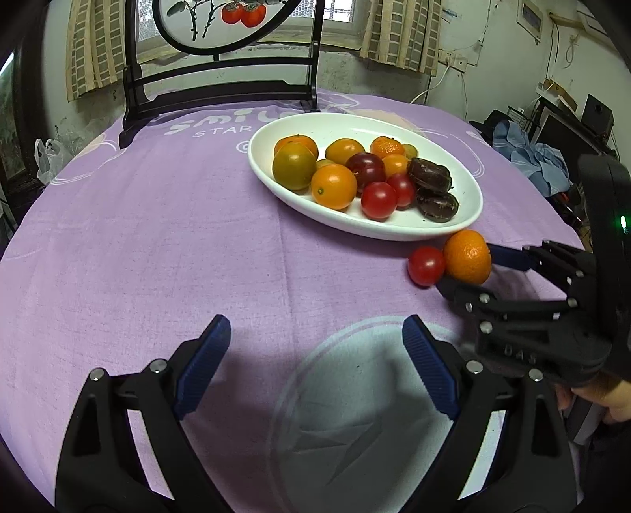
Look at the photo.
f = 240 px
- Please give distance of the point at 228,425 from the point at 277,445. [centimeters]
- 2.7cm
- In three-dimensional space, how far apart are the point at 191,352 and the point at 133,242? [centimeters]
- 14.1cm
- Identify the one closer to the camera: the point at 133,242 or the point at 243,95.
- the point at 133,242
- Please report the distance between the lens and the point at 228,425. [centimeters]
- 9.5cm
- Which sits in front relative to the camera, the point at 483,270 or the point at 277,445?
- the point at 277,445
